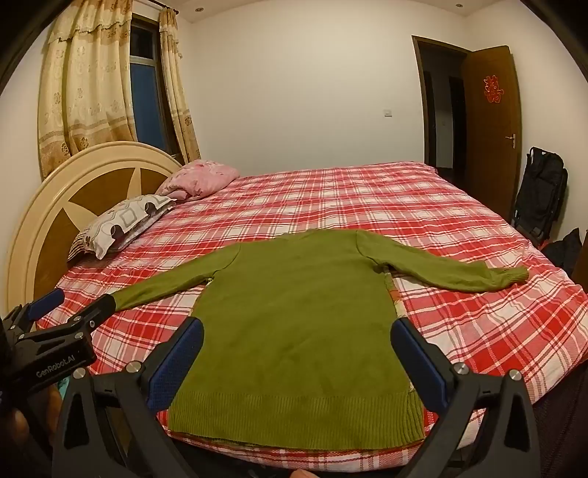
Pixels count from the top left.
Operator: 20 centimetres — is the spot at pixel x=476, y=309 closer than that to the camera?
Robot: No.
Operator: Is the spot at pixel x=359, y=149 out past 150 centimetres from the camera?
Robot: Yes.
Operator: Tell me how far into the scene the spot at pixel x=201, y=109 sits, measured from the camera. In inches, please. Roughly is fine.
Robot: 68
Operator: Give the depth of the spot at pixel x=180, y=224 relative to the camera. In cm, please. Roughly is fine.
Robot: 89
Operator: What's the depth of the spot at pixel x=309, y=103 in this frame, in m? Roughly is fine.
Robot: 1.86
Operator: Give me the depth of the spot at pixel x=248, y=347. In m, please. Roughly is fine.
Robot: 0.34
